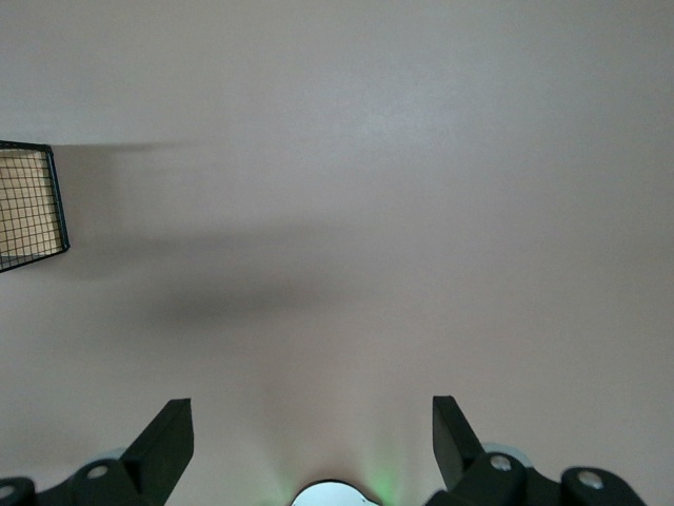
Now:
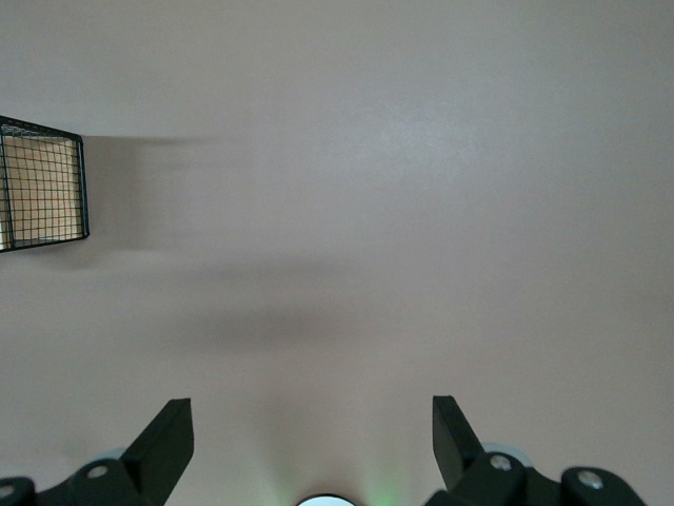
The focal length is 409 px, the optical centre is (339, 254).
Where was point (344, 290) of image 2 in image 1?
[333, 286]
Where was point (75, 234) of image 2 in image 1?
[54, 248]
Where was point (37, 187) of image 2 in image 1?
[9, 206]
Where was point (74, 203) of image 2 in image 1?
[50, 217]
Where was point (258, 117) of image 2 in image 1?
[234, 117]
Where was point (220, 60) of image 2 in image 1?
[189, 59]
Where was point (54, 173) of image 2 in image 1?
[25, 189]
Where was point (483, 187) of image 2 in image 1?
[466, 176]
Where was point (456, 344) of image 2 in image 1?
[445, 331]
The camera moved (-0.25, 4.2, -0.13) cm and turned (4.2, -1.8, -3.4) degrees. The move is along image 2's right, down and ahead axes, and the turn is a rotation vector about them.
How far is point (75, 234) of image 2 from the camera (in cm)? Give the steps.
Same point in image 1: (54, 248)
Lens distortion: small
With the camera's turn undone = (54, 248) rotated by (-4.2, 1.8, 3.4) degrees = (73, 262)
Parallax in y = 262 - 234 = 28 px
Pixels from centre = 262 - 254 = 8 px
Depth = (focal length · move down - pixels from centre · move ahead) / parallax = (409 · 4.2 - 8 · (-0.13)) / 28 = (1717.8 - (-1.04)) / 28 = 1718.84 / 28 = 61.4 cm
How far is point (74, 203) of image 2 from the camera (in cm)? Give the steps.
Same point in image 1: (50, 217)
Lens distortion: small
With the camera's turn undone = (50, 217) rotated by (-4.2, 1.8, 3.4) degrees = (72, 231)
Parallax in y = 231 - 203 = 28 px
Pixels from centre = 231 - 254 = -23 px
Depth = (focal length · move down - pixels from centre · move ahead) / parallax = (409 · 4.2 - (-23) · (-0.13)) / 28 = (1717.8 - 2.99) / 28 = 1714.81 / 28 = 61.2 cm
